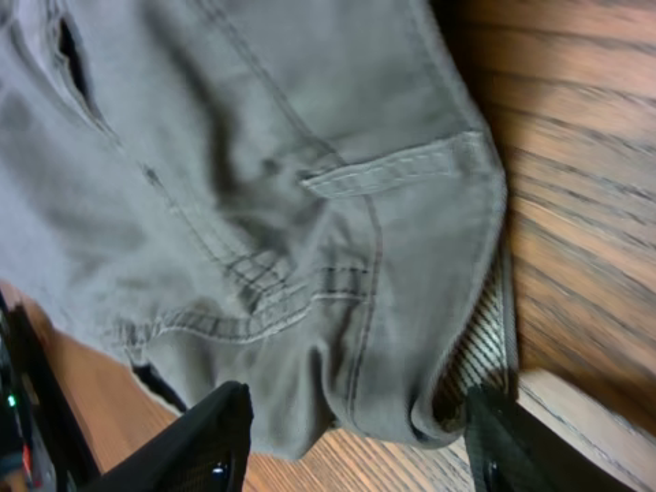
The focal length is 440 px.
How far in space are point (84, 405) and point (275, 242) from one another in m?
0.342

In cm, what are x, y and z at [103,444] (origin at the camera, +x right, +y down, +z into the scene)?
(-18.1, 16.1, 36.9)

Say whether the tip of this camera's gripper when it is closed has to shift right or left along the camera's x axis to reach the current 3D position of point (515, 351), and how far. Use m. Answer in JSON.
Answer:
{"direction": "right", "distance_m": 0.041}

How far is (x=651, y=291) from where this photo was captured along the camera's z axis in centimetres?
8.6

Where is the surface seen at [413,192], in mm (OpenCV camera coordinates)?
(22, -14, 115)

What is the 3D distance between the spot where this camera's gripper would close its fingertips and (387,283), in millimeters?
40

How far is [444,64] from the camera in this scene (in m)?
0.093

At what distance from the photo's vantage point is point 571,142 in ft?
0.306

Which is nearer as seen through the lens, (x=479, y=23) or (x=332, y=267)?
(x=479, y=23)

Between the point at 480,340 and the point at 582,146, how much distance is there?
53 mm

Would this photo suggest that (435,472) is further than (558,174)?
Yes

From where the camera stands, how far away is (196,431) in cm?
7.0

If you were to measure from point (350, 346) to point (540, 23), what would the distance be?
9.7cm

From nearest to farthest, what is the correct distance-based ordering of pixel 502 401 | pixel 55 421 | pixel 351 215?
pixel 502 401, pixel 351 215, pixel 55 421

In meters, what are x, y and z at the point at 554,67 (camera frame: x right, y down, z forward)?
(0.050, -0.039, 0.094)

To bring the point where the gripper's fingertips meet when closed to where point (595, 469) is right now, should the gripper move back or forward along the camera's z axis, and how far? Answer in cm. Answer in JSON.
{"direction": "back", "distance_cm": 3.8}

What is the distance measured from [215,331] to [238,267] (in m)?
0.031

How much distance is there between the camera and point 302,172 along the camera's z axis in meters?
0.127

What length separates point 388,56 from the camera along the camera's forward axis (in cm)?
9.5

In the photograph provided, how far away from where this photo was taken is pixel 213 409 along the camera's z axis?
0.079 meters

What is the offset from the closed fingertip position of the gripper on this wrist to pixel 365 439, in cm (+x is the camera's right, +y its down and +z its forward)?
(0.7, 3.1, 5.5)

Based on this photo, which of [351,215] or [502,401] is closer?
[502,401]

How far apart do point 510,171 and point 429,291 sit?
0.037 m

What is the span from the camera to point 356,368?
0.431 feet

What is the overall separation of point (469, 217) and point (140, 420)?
10.83 inches

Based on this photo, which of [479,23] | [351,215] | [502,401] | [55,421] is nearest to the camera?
[502,401]

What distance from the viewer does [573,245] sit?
0.095m
